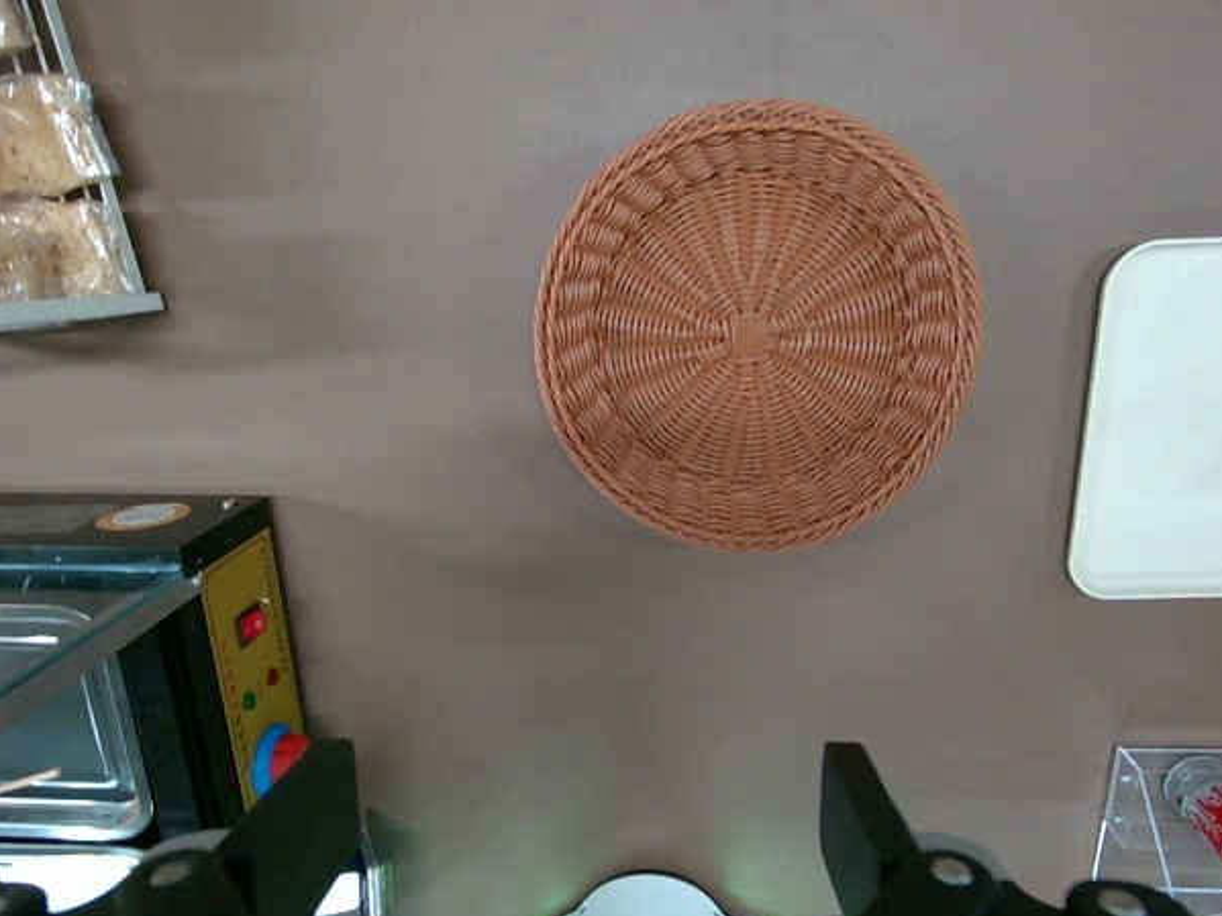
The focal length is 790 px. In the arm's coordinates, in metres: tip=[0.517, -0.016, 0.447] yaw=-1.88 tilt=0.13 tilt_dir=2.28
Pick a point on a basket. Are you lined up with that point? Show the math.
Basket: at (759, 300)
Spot straight below the gripper: (675, 407)
Offset right in the image ≈ 0.060 m
Offset up in the image ≈ 0.076 m
Image right, in the arm's axes = (cos(yaw), sin(yaw)) = (cos(-1.88), sin(-1.88)) = (-0.304, -0.953)
Image up, in the arm's axes = (-sin(yaw), cos(yaw)) = (0.953, -0.304)
Move = offset right × image right + offset up × image up = 0.060 × (-0.304, -0.953) + 0.076 × (0.953, -0.304) = (0.054, -0.080) m
New position = tip + move = (0.517, -0.016) + (0.054, -0.080) = (0.571, -0.096) m
Length of the move = √(0.054² + (-0.080)²) = 0.097 m
Lined up (within 0.02 m)? 0.097 ≥ 0.02, so no
